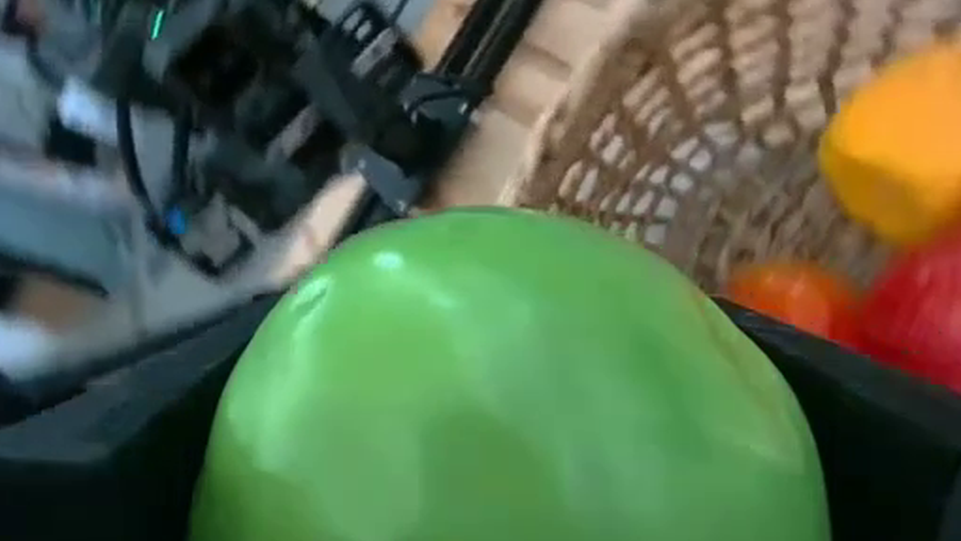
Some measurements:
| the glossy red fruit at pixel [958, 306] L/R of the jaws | Right. |
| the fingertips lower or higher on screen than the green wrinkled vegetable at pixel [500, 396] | Higher. |
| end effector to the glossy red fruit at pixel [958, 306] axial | 0.08 m. |
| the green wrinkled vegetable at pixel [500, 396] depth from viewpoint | 0.06 m. |
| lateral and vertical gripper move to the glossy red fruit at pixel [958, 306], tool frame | Right: 0.16 m; down: 0.04 m. |
